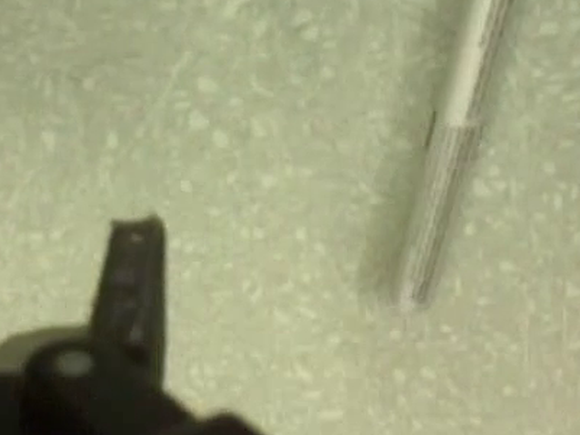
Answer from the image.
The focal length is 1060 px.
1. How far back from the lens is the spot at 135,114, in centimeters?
23 centimeters.
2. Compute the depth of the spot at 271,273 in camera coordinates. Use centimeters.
That's 27 centimeters.
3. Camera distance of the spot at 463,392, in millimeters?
293 millimeters or so.
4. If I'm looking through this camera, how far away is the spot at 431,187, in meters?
That's 0.24 meters.
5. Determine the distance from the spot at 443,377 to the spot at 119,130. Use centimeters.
Somewhere around 11 centimeters.
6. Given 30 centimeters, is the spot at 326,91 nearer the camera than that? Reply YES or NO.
YES
